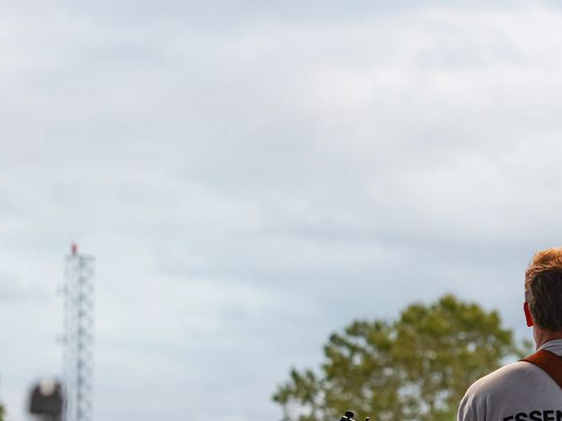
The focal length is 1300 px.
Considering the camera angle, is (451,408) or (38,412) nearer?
(38,412)

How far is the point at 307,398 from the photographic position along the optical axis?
55.9m

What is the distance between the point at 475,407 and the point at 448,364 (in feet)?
161

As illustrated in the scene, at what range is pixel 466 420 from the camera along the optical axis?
3401 millimetres

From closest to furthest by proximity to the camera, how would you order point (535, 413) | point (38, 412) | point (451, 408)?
point (535, 413) → point (38, 412) → point (451, 408)

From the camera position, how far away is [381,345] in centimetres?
5369

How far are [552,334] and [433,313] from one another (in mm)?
51924

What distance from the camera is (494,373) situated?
3.44 metres

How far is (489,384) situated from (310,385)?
53.2 metres

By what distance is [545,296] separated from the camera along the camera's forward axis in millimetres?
3426

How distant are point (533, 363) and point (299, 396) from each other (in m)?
53.4

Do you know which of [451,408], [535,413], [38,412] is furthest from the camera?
[451,408]

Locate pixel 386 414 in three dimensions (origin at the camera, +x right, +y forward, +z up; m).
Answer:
(4.13, 50.69, -8.00)

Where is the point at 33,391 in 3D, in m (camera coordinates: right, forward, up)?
(-0.82, 4.34, -0.60)

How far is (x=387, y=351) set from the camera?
53.8 metres

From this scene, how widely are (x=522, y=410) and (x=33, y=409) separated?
5.83 ft

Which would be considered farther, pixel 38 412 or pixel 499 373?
pixel 38 412

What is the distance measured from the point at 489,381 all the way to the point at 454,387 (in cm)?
4843

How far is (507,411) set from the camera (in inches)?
131

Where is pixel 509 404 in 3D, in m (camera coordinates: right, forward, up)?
(0.59, 3.34, -0.50)

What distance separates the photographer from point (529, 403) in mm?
3315

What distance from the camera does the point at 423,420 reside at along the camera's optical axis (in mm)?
50727
